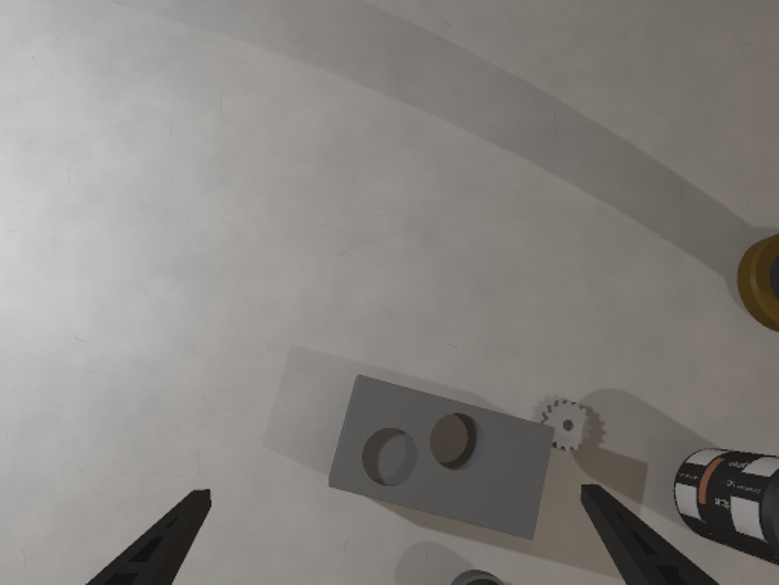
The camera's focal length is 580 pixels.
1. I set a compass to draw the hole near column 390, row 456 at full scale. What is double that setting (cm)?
~4.1 cm
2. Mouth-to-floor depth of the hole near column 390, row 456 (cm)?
~0.9 cm
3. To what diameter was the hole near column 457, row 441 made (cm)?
~4.1 cm
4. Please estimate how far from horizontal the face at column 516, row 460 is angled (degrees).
~0 deg
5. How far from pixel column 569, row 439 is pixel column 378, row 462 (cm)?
~16.5 cm
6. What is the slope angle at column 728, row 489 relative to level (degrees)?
~90 deg
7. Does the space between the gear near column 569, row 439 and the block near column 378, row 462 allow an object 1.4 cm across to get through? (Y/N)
N
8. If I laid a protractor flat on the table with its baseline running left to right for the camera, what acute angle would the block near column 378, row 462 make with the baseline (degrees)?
~15 deg
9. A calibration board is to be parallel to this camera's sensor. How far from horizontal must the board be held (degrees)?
~12 deg
